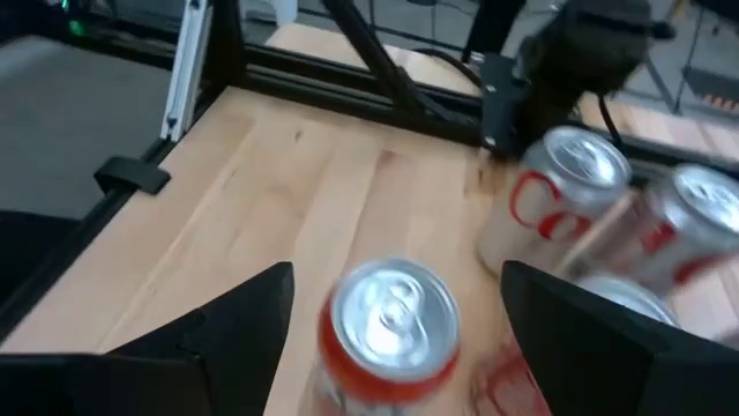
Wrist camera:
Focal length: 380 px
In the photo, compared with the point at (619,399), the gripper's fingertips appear higher.
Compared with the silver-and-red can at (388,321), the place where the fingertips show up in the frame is higher.
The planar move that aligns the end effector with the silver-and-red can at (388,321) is 0.2 cm to the left and 4.0 cm down.
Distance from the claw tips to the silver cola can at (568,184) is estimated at 17.4 cm.
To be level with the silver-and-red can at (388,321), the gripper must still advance 3.1 cm.
